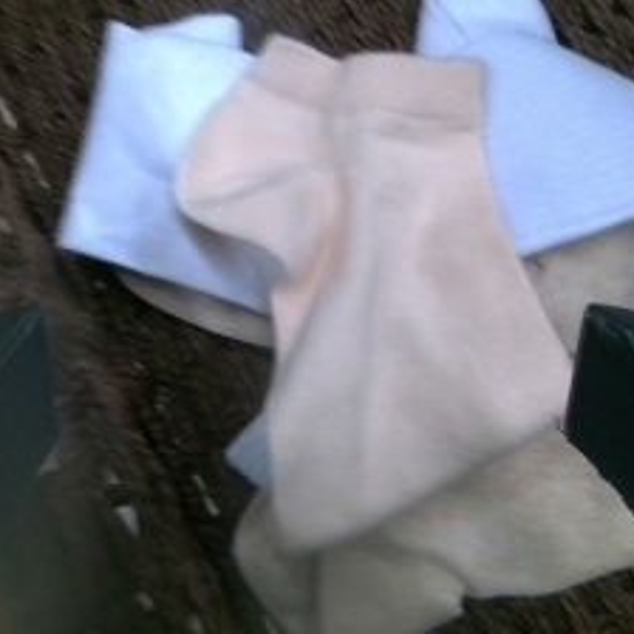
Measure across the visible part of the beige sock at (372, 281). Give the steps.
True size ≈ 13.2 cm
Edge pixels: (302, 47), (435, 488)
Apparent size = √((435 − 302)² + (488 − 47)²) = 461 px
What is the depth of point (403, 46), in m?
0.208
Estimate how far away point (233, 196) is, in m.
0.170
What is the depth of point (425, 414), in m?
0.150
